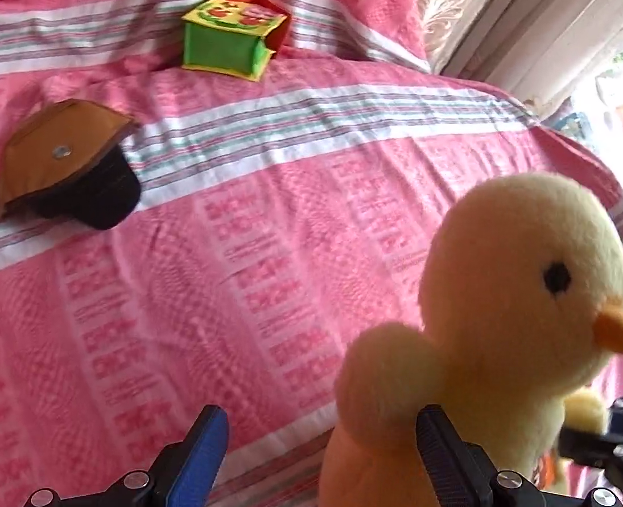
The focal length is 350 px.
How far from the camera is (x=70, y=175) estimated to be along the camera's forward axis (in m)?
0.197

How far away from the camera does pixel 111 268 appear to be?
20.3 centimetres

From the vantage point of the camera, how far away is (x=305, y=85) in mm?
318

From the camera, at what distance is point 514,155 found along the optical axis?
0.399 m

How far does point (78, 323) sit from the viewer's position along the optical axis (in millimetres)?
183

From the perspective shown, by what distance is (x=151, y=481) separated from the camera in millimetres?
66

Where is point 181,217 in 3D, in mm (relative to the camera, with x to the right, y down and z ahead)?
(-89, -27, 230)

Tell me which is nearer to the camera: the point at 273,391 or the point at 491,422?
the point at 491,422

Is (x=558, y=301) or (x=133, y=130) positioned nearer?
(x=558, y=301)

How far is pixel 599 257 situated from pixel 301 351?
0.174m

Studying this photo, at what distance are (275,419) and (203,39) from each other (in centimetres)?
31.4

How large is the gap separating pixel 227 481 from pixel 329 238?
176 mm

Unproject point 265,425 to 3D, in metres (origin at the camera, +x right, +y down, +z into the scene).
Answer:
(-0.028, 0.101, 0.190)

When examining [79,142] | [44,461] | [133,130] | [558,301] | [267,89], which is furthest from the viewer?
[267,89]

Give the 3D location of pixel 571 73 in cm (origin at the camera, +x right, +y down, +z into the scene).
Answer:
(47.2, -37.0, 46.3)

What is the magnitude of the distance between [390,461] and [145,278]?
7.02 inches

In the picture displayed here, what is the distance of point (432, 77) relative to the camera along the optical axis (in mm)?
415

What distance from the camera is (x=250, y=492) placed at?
0.555 feet

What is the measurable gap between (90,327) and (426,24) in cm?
52.1

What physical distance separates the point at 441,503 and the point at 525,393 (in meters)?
0.052

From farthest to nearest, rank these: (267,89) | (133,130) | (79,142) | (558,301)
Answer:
(267,89)
(133,130)
(79,142)
(558,301)

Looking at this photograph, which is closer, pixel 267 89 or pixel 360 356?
pixel 360 356

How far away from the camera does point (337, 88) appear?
1.085ft
